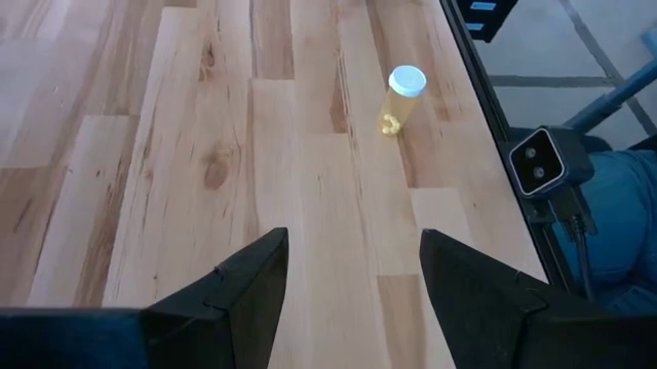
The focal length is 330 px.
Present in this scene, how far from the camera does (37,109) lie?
270 mm

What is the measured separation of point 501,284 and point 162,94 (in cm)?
30.7

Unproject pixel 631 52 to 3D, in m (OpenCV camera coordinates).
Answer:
(1.749, -0.781, 1.913)

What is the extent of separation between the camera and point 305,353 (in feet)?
0.694

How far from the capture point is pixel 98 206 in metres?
0.239

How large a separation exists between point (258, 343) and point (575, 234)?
26.0 cm

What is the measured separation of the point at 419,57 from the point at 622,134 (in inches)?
70.36

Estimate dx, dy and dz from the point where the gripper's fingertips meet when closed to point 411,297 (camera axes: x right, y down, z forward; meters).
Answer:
(0.047, 0.059, 0.126)

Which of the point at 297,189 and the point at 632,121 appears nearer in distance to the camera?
the point at 297,189

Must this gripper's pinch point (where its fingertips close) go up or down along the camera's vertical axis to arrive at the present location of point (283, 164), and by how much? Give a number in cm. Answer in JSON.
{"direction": "up", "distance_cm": 3.8}

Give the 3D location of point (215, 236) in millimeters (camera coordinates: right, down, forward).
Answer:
(-83, 35, 239)

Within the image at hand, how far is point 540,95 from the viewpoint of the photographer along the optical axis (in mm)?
1633

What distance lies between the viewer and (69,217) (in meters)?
0.233

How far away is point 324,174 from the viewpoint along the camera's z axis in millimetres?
273

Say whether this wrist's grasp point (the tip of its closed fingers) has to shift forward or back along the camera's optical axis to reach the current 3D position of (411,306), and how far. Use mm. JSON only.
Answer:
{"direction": "forward", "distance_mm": 123}

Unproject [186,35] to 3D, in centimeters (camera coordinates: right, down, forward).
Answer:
(-14.4, -15.2, 32.9)

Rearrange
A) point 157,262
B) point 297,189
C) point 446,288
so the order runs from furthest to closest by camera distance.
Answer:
point 297,189, point 157,262, point 446,288

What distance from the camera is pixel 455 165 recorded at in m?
0.293

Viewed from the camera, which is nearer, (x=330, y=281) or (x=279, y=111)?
(x=330, y=281)

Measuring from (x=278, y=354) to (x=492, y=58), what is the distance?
190.4cm

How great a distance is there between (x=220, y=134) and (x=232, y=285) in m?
0.234

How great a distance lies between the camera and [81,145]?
0.853 feet

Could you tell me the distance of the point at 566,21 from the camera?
1.987m

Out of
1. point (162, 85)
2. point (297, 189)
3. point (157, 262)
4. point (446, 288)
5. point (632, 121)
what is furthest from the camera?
point (632, 121)

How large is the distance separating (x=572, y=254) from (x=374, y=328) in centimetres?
17.1

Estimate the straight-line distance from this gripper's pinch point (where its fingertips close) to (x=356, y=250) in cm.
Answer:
14.0
